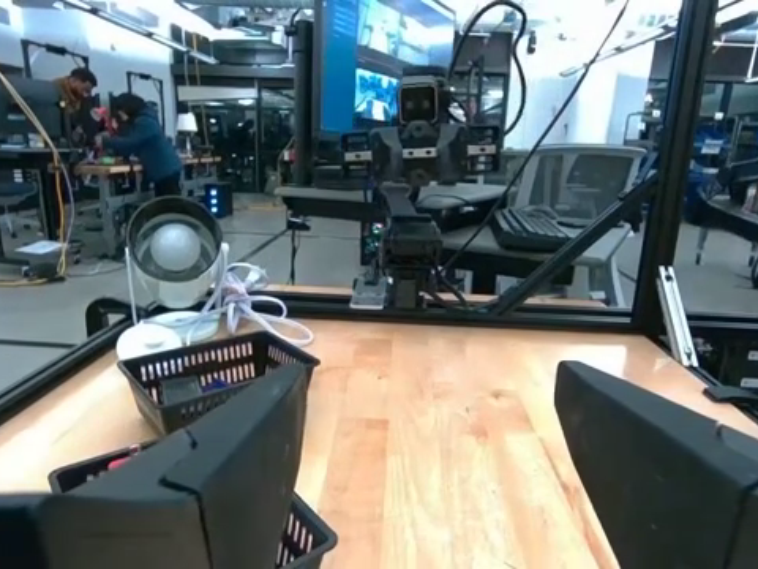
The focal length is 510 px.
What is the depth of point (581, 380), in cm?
9.5
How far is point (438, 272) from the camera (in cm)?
78.2
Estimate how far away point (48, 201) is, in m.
3.89
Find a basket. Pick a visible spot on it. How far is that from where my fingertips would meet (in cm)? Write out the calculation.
Where the fingertips would meet: pixel (429, 379), depth ≈ 11.0 cm
Basket: pixel (185, 380), depth ≈ 51.2 cm
Forward = object depth - fingertip depth = 51.2 - 11.0 = 40.2 cm
Right of the fingertips ≈ -20.7 cm
Down from the fingertips ≈ 7.2 cm
Distance = √(forward² + right² + down²) = √(40.2² + (-20.7)² + 7.2²) = 45.8 cm
